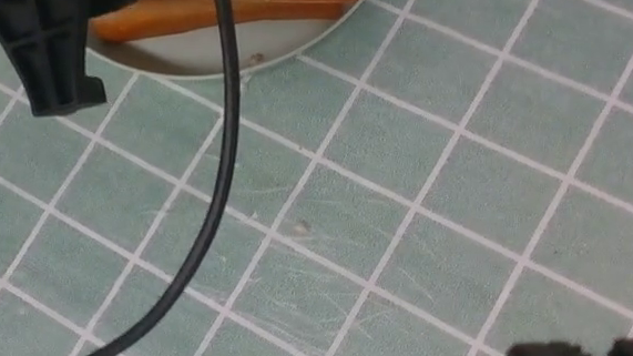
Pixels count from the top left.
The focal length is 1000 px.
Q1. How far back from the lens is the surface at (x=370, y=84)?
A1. 47.5 cm

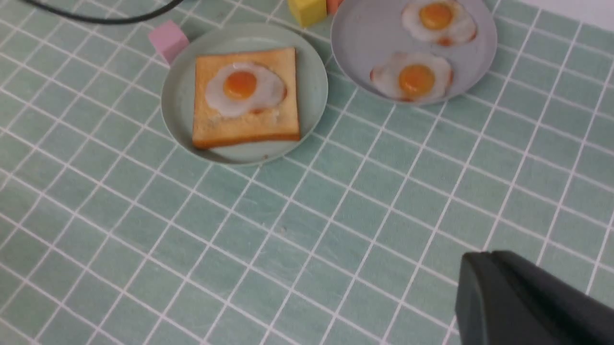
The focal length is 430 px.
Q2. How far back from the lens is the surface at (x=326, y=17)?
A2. 55.6 cm

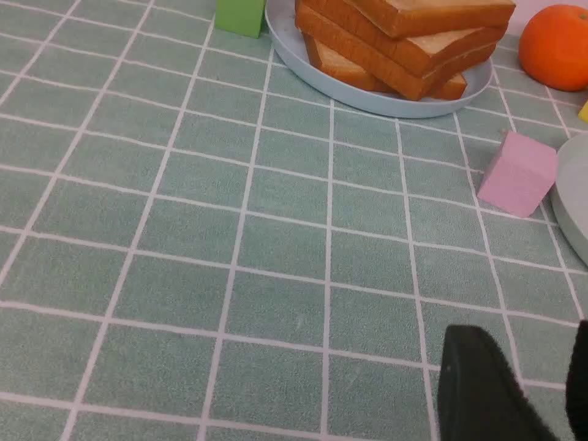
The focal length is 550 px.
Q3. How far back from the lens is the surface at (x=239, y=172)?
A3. 31.6 cm

